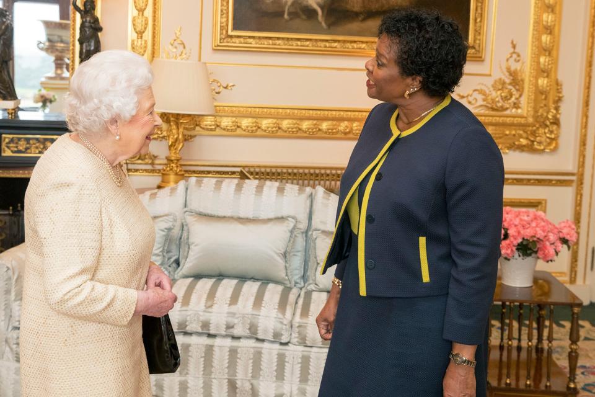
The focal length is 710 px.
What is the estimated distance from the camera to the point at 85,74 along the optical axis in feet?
6.06

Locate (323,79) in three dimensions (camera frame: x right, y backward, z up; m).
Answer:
(0.22, -5.79, 0.97)

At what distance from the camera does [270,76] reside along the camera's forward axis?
5.76 m

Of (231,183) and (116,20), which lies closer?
(231,183)

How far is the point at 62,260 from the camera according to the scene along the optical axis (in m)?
1.74

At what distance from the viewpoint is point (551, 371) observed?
12.9ft

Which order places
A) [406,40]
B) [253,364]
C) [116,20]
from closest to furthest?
1. [406,40]
2. [253,364]
3. [116,20]

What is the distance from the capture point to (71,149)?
72.2 inches

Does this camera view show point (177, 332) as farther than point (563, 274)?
No

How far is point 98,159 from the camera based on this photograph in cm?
187

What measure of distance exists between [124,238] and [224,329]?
181 cm

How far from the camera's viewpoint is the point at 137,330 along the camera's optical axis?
2.05m

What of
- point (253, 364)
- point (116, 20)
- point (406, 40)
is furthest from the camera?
point (116, 20)

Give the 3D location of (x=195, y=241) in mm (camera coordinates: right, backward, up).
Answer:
(-572, -3975, -242)

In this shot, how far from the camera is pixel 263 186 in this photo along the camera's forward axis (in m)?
4.19

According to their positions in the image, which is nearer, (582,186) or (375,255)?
(375,255)

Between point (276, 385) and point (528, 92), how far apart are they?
3.64 metres

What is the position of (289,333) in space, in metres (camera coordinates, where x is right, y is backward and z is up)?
(-0.04, -3.59, -0.68)

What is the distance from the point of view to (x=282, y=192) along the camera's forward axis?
415 centimetres

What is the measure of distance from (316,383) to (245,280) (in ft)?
2.46

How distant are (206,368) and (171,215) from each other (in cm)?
97

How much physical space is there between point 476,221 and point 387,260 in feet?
0.91

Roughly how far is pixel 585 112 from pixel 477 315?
4626mm
